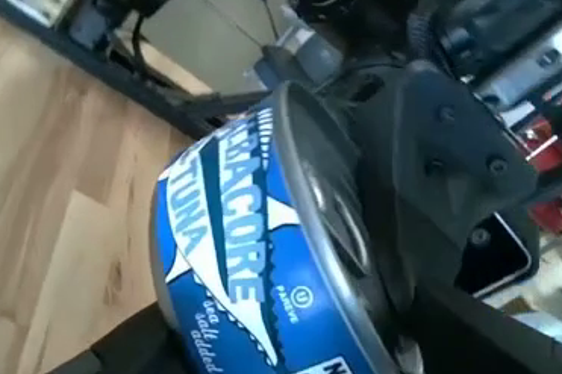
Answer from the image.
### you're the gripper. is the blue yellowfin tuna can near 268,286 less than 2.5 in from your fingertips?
Yes.

